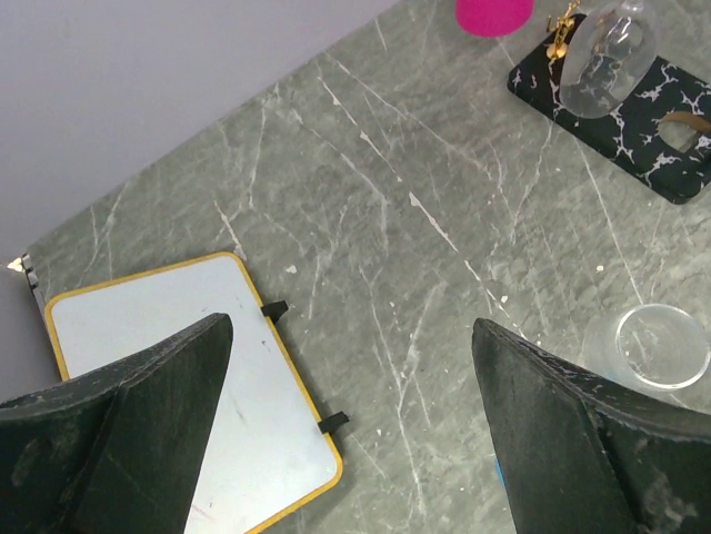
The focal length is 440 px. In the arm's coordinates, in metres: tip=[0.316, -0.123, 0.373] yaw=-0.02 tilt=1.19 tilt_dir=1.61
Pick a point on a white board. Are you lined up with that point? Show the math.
White board: pixel (270, 461)
Spot straight below the gripper: (413, 387)
Gap right in the picture: about -0.140 m
Gap up in the picture: about -0.074 m
Picture right, in the arm's axes = (cos(yaw), sin(yaw)) = (cos(-0.02), sin(-0.02)) = (1.000, -0.020)
Picture up, in the arm's axes = (-sin(yaw), cos(yaw)) = (0.020, 1.000)
Move = gap right * picture right + gap up * picture up = -0.140 * (1.000, -0.020) + (-0.074) * (0.020, 1.000) = (-0.141, -0.071) m
New position = tip + move = (0.316, -0.123) + (-0.141, -0.071) = (0.175, -0.194) m
Length of the move = sqrt((-0.141)^2 + (-0.071)^2) = 0.158 m
Lined up (within 0.02 m)? 0.158 >= 0.02, so no
